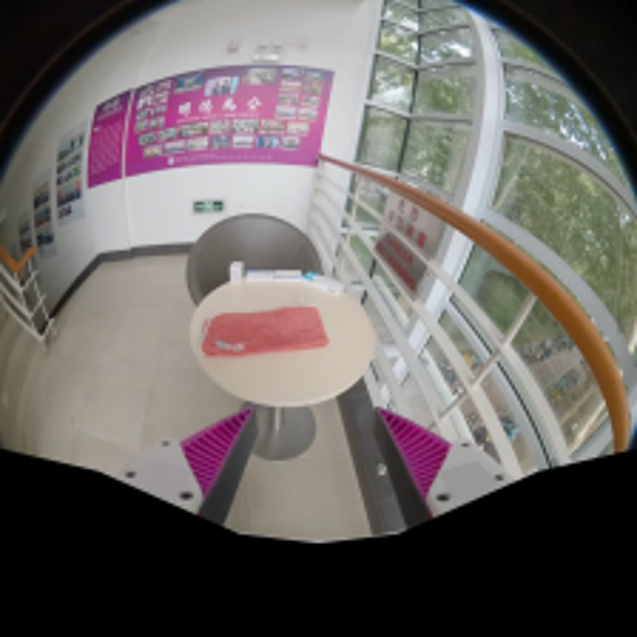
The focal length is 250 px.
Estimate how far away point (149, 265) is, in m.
2.277
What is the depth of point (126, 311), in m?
1.694
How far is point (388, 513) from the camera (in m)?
0.873
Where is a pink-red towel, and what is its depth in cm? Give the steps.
Pixel: (288, 328)
Edges: (205, 336), (324, 327)
Size in pixels = √((324 − 205)² + (336 − 327)²) = 119 px
Actual size ≈ 35.6 cm
Distance = focal length × actual size ÷ size in pixels = 250 × 35.6 ÷ 119 = 74.8 cm
